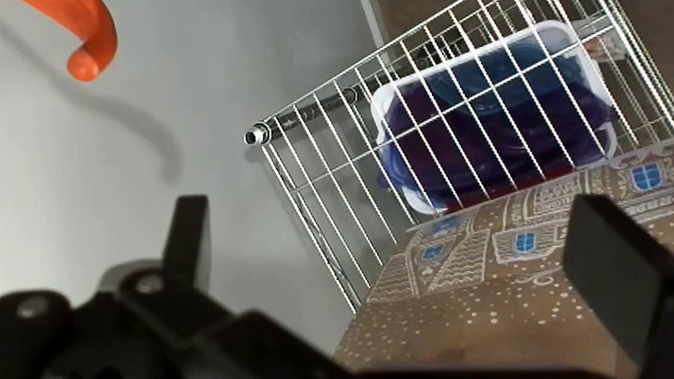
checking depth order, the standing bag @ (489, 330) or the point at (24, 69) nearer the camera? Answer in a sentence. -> Of the point at (24, 69) and the standing bag @ (489, 330), the one nearer the lens is the standing bag @ (489, 330).
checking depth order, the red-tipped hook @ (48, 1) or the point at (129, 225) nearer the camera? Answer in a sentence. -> Of the point at (129, 225) and the red-tipped hook @ (48, 1), the one nearer the lens is the red-tipped hook @ (48, 1).
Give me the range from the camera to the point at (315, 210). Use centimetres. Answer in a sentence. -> In camera coordinates, the point at (315, 210) has a depth of 108.3 cm.
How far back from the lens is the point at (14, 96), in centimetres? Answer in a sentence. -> Seen from the camera, the point at (14, 96) lies at a depth of 64.0 cm.
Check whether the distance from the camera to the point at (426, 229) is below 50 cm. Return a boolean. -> False
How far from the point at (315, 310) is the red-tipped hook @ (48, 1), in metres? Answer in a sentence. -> distance from the red-tipped hook @ (48, 1) to the point at (315, 310) is roughly 0.792 m
